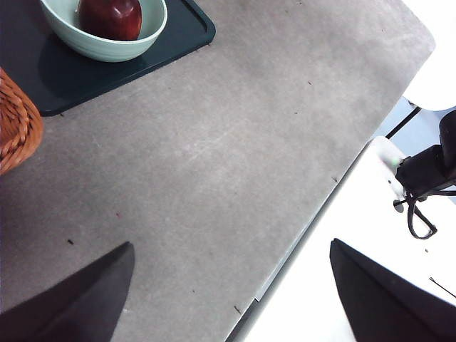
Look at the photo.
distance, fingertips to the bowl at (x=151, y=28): 31.3 cm
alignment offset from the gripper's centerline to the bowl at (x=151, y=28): left: 9.1 cm, then up: 9.4 cm
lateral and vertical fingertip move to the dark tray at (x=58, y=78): left: 17.3 cm, then up: 4.5 cm
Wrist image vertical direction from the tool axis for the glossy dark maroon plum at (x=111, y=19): up
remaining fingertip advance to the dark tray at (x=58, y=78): 22.6 cm
